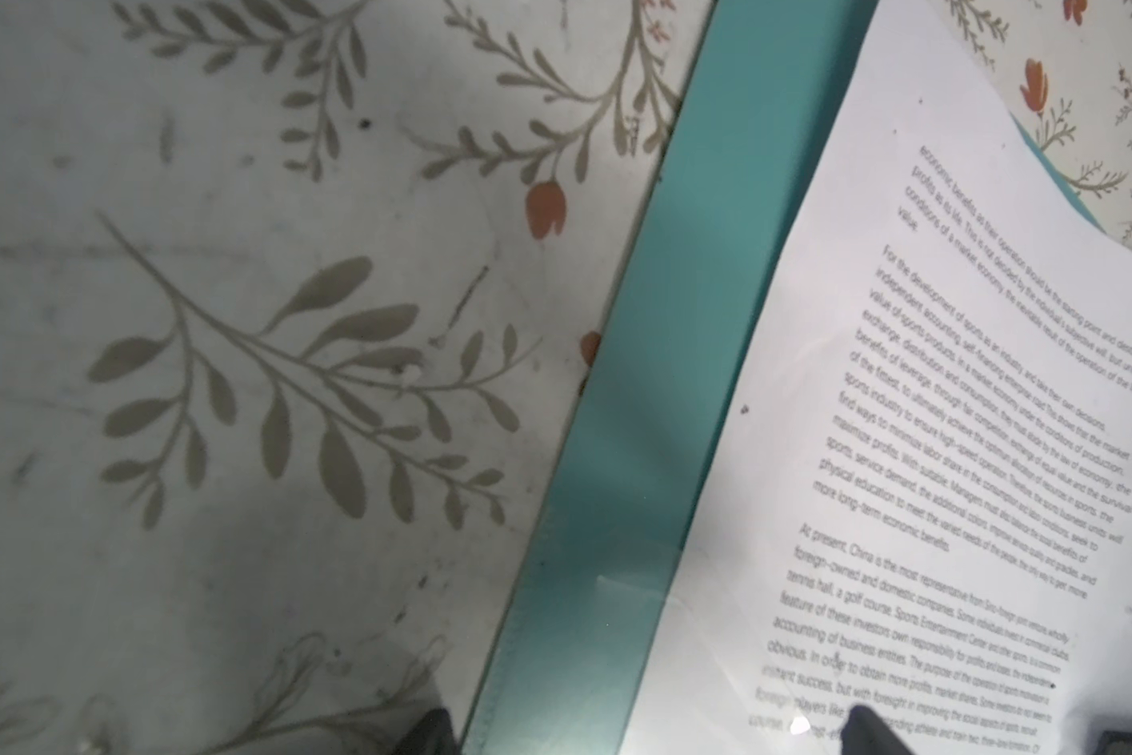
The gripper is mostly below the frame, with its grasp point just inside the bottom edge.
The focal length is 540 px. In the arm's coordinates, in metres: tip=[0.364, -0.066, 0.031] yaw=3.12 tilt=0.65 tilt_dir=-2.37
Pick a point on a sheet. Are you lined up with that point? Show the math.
Sheet: at (916, 449)
Where the gripper would land if lowered straight down: (597, 693)
Offset right in the picture ≈ 0.096 m
Offset up in the picture ≈ 0.044 m
Picture right, in the arm's axes = (cos(yaw), sin(yaw)) = (cos(3.12), sin(3.12)) = (-1.000, 0.022)
Picture up, in the arm's axes = (-sin(yaw), cos(yaw)) = (-0.022, -1.000)
Move = offset right * picture right + offset up * picture up = 0.096 * (-1.000, 0.022) + 0.044 * (-0.022, -1.000) = (-0.097, -0.042) m
Target = tip + move = (0.364, -0.066) + (-0.097, -0.042) = (0.267, -0.108) m
Length of the move = sqrt((-0.097)^2 + (-0.042)^2) = 0.106 m
Lined up (within 0.02 m)? 0.106 >= 0.02, so no
